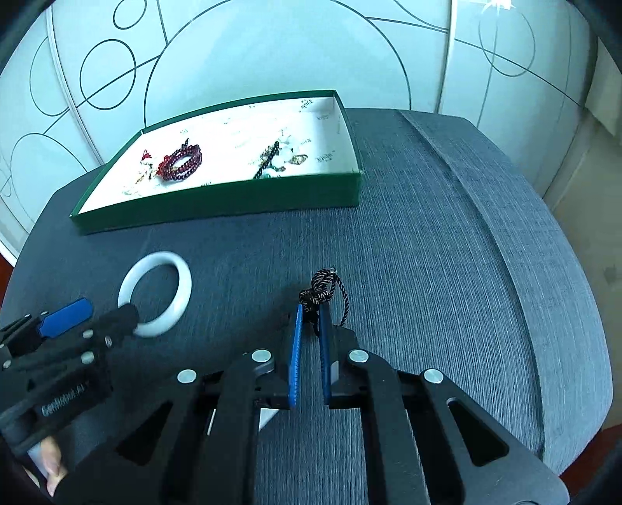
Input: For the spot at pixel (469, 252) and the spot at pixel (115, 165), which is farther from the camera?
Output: The spot at pixel (115, 165), it's more distant.
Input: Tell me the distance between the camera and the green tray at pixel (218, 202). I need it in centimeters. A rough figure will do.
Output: Its depth is about 18 cm.
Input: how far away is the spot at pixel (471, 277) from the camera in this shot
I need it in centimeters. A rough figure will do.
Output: I'd say 14 cm.
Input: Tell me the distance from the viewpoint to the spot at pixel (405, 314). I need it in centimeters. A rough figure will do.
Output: Looks like 13 cm.
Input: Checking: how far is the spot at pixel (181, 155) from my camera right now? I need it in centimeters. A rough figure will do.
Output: The camera is 26 cm from the spot at pixel (181, 155).
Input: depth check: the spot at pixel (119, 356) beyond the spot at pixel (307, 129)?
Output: no
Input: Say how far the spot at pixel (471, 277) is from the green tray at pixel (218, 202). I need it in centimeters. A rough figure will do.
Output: Best guess: 20 cm.
